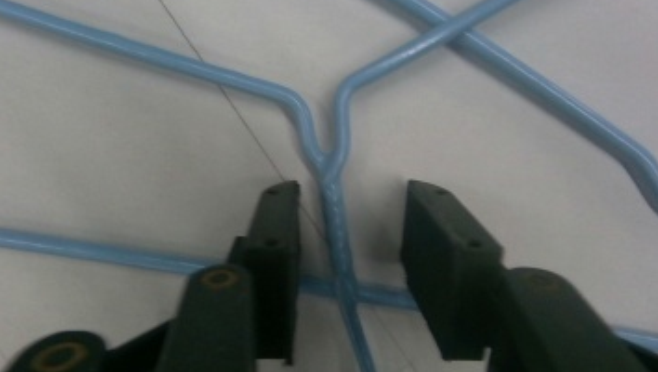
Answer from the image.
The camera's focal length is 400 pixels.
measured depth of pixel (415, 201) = 9 cm
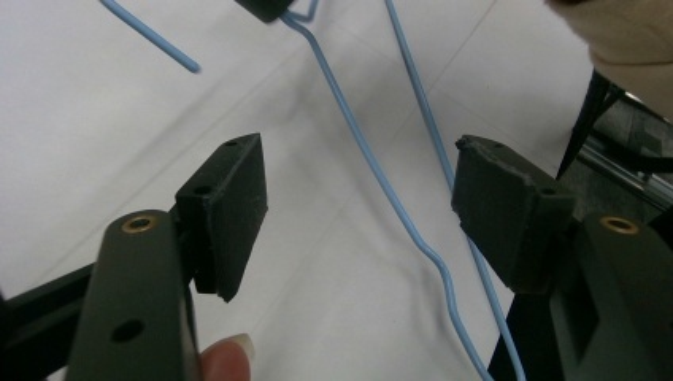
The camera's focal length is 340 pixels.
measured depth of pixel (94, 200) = 17 cm
